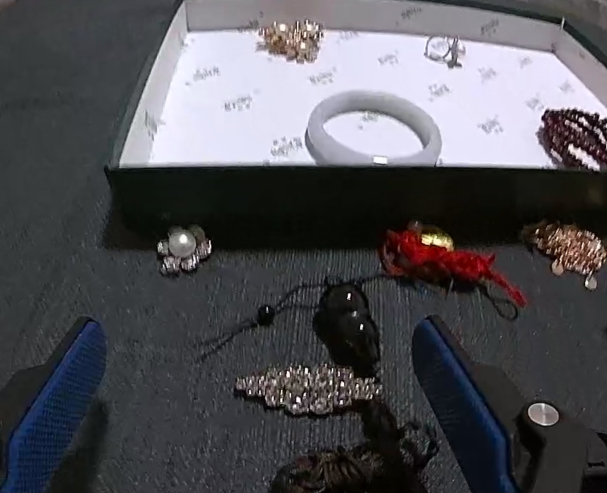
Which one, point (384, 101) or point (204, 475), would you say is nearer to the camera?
point (204, 475)

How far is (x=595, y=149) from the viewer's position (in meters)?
0.24

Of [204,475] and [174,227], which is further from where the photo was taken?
[174,227]

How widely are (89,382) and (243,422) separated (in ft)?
0.18

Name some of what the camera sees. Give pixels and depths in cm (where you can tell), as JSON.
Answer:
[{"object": "rhinestone clip", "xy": [308, 389], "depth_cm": 13.8}, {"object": "open tray", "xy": [406, 192], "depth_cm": 16.9}, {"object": "dark tassel", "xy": [355, 464], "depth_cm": 11.9}, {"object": "black cord pendant", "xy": [348, 311]}]

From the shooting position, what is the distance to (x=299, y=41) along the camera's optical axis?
0.928ft

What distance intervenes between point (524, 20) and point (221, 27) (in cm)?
25.7

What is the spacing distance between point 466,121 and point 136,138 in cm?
18.4

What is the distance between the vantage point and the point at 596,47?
0.28m

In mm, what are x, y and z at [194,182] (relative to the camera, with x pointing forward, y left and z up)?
(158, 39, 23)

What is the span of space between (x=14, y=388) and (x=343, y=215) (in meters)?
0.13

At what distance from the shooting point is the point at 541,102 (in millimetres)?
274

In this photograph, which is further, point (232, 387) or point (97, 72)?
point (97, 72)

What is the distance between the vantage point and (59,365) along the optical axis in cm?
8.2

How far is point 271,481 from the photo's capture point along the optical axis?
12.1 cm

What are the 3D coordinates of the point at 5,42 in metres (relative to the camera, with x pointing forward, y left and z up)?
(0.302, 0.262, 0.178)

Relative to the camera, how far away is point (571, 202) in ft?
0.60

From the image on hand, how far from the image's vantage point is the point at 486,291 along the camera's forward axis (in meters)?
0.17
